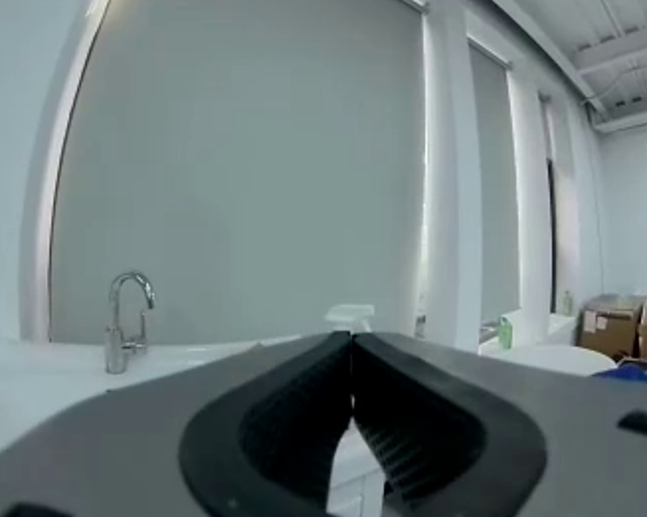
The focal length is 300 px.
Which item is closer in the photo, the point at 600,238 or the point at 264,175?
the point at 264,175

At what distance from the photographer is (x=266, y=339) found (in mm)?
1114

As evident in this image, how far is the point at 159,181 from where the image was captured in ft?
2.92

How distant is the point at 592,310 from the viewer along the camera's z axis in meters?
2.07

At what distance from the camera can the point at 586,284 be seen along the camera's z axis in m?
2.32

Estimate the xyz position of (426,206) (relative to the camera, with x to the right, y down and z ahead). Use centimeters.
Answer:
(53.4, -25.7, 147.5)

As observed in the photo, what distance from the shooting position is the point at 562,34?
166.9cm

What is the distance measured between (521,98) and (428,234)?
161.3cm

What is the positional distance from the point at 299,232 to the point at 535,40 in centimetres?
245.4

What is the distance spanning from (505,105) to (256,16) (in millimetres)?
1923

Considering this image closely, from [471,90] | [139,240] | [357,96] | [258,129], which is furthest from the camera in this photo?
[471,90]

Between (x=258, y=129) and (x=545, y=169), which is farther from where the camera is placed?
(x=545, y=169)

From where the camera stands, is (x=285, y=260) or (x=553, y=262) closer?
(x=285, y=260)

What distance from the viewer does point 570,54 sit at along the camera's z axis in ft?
6.11

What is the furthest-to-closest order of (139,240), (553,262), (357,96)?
(553,262)
(357,96)
(139,240)

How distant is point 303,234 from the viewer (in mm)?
1151

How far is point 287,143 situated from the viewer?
1083mm

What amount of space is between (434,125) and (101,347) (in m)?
1.68

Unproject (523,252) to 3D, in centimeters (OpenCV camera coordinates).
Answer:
(147.5, 0.7, 196.1)

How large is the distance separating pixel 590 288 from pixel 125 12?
396.2cm

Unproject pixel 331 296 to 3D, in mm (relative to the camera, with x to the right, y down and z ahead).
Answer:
(31, 154, 1236)

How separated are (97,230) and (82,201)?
0.342ft

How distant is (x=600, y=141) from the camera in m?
2.71
